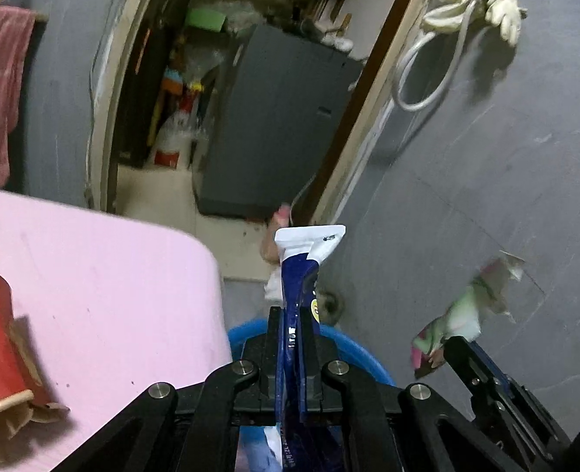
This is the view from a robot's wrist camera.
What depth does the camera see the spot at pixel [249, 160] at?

Looking through the camera, the spot at pixel [249, 160] is about 105.4 centimetres away.

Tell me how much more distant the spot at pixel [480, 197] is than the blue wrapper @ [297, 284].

How much farther the spot at pixel [480, 197] is than the blue wrapper @ [297, 284] from the camera: 37.7 centimetres.

